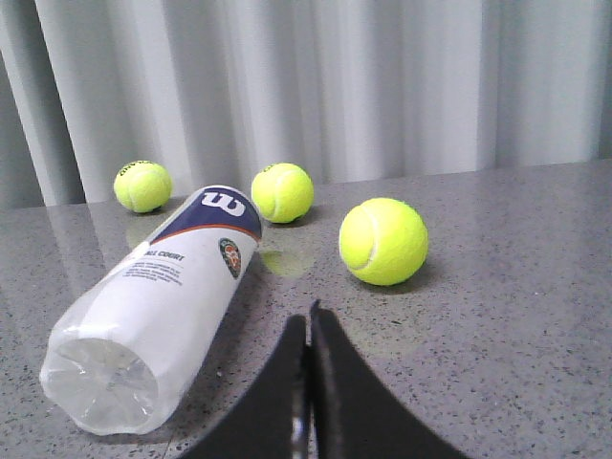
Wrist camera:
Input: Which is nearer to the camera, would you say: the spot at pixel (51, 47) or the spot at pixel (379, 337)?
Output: The spot at pixel (379, 337)
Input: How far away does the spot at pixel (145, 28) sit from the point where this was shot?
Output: 60.4 centimetres
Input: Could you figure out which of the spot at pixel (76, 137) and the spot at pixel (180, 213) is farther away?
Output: The spot at pixel (76, 137)
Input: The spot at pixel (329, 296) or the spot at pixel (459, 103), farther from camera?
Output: The spot at pixel (459, 103)
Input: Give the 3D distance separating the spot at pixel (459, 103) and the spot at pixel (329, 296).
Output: 39.7 centimetres
